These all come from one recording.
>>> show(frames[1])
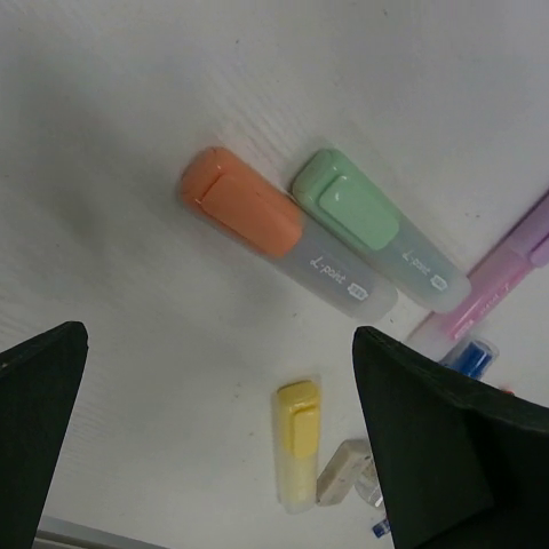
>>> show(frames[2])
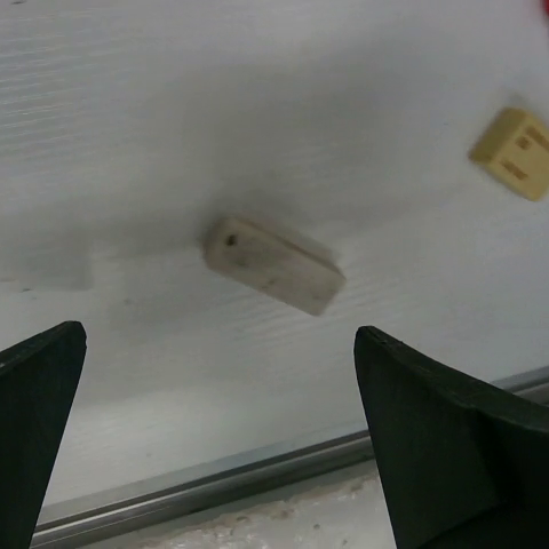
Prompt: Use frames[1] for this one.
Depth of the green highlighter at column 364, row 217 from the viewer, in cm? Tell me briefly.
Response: It's roughly 17.4 cm from the lens.

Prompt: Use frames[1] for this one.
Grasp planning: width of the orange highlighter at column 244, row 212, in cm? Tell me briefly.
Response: Best guess: 2.1 cm.

